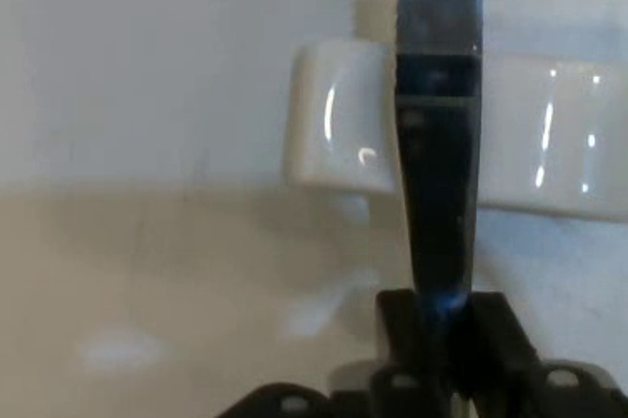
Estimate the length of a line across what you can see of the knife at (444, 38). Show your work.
Real size ≈ 1.3 cm
Edges: (395, 38), (482, 38)
Size in the image = 482 − 395 = 87 px
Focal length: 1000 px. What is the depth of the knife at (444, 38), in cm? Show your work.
Depth = focal length × real size / size in the image = 1000 × 1.3 / 87 = 14.9 cm
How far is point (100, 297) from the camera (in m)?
0.224
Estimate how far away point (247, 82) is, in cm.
22.3
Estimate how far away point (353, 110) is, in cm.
20.9
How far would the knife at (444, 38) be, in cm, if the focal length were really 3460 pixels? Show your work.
Depth = focal length × real size / size in the image = 3460 × 1.3 / 87 = 51.7 cm
